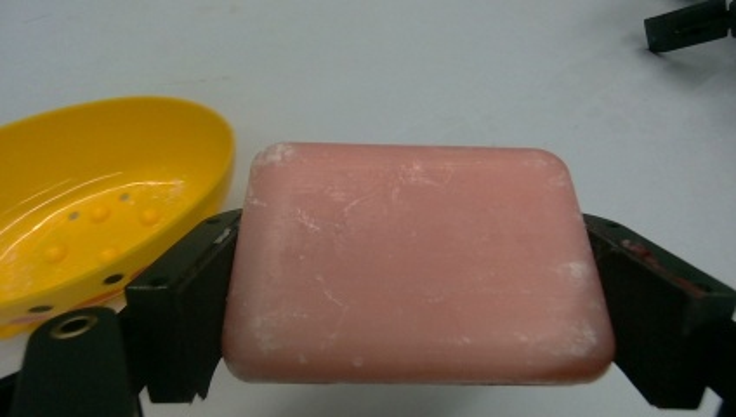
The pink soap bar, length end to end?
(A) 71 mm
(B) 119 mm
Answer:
A
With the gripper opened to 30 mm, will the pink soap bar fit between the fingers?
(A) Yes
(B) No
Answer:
B
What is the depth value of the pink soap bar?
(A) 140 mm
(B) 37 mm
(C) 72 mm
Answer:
C
